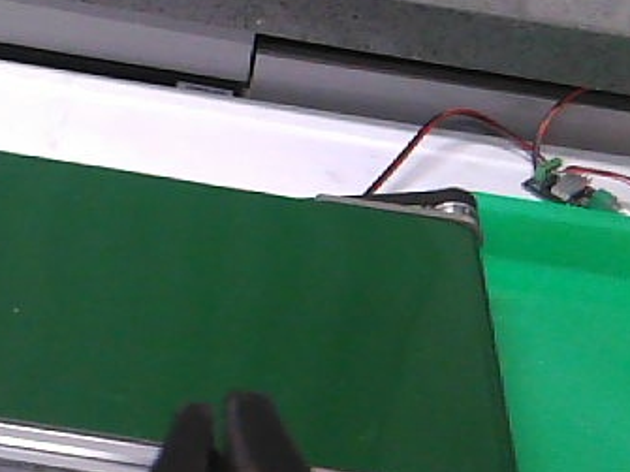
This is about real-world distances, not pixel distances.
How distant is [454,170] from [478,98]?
0.189 ft

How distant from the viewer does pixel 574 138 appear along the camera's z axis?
63.5cm

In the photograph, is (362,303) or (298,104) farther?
(298,104)

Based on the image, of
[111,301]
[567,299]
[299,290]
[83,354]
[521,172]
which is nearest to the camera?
[83,354]

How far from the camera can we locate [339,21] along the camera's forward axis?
0.562 m

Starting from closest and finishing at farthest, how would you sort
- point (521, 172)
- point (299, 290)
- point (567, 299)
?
point (299, 290) → point (567, 299) → point (521, 172)

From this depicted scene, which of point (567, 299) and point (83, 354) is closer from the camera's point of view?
point (83, 354)

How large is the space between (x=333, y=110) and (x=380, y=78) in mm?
39

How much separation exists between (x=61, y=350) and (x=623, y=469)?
25.8 cm

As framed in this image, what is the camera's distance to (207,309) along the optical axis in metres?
0.371

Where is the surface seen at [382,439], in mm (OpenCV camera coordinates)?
(24, 73, 340)

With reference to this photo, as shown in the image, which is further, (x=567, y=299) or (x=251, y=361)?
(x=567, y=299)

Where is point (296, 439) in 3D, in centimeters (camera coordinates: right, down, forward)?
(-0.7, 7.2, 33.4)

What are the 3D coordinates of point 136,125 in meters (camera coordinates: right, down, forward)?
(-0.111, -0.069, 0.568)

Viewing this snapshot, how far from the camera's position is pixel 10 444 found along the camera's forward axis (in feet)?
1.039

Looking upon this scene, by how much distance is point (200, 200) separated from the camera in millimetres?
420

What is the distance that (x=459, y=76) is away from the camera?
610 millimetres

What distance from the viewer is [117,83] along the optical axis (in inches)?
23.49

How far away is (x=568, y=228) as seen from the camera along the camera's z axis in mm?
522

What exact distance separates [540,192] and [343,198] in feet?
0.620

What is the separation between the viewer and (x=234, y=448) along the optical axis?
0.319 ft

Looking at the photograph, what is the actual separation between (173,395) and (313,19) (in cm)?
29.8

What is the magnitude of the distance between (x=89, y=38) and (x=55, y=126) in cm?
7.6
